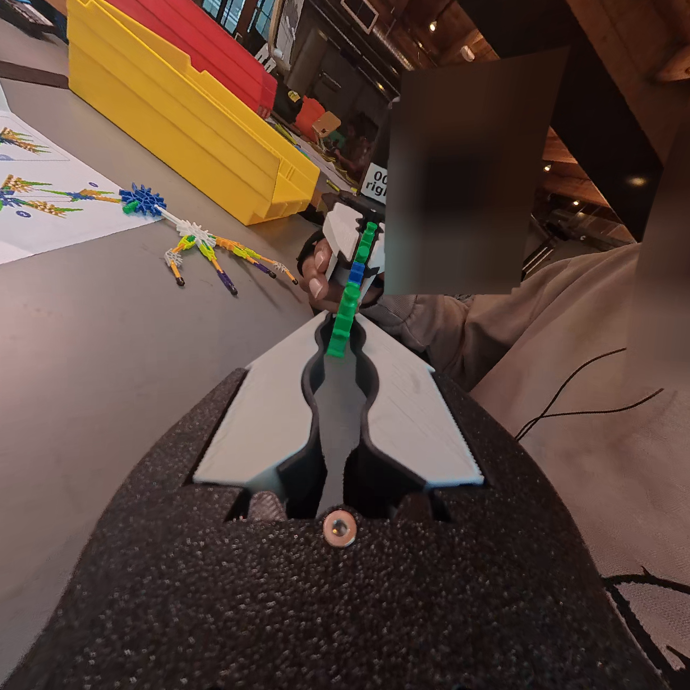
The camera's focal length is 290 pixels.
**Need depth of the spot at pixel (667, 565) from the camera. Roughly is fine.**
7 inches

**how far away is the spot at pixel (211, 132) from the camera in this shot
Roughly is fine.**
14 inches

**Quick one: depth of the spot at pixel (89, 216)? Roughly is fine.**
9 inches

**Length of the straight line joining the spot at pixel (22, 241) and the spot at pixel (381, 481)? Roughly is fine.**
10 inches

